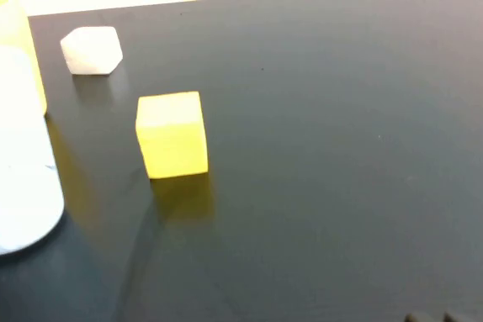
Determine the physical width of the white cube located at (92,48). Answer in cm. Return JSON. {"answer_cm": 4.1}
what is distance of the white cube located at (92,48) to the camera
Answer in cm. Return JSON. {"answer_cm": 35.8}
the yellow cube located at (171,132), width
Answer in cm. Return JSON. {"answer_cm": 3.3}
